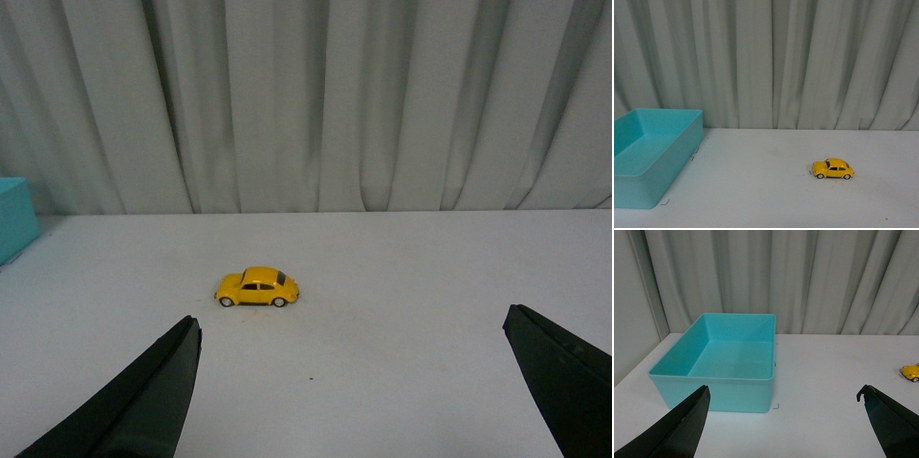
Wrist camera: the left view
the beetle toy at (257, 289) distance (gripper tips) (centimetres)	37
